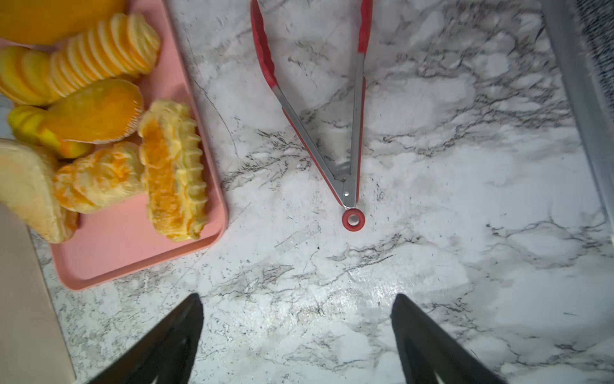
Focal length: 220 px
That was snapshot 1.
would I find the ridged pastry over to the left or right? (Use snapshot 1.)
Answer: Left.
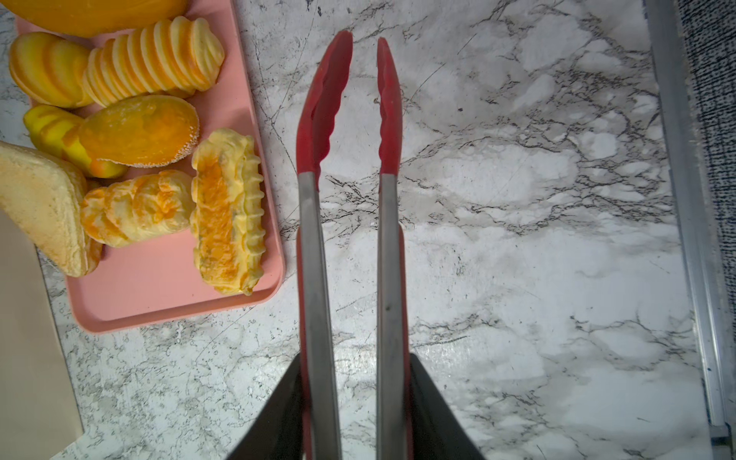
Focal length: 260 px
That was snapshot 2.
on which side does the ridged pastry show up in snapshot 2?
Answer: Left.
